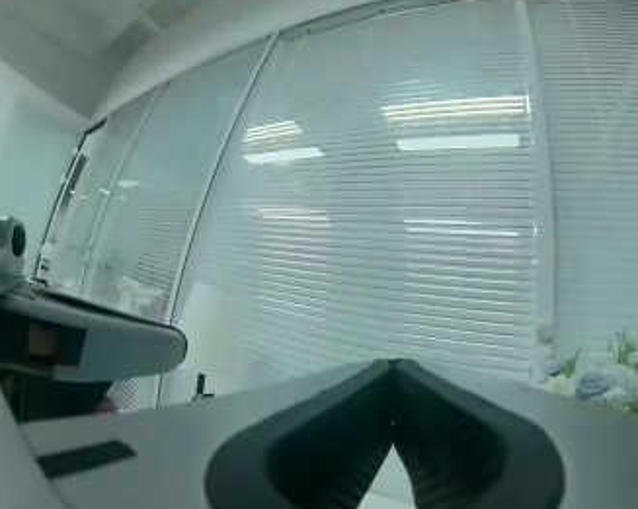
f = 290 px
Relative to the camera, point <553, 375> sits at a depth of 34.0 cm.
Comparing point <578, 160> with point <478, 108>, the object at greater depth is point <478, 108>.
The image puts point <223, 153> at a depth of 117.1 cm.
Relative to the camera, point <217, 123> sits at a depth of 127.9 cm.
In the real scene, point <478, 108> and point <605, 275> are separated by 51.8 cm, point to point.
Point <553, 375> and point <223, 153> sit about 125.6 cm from each other.
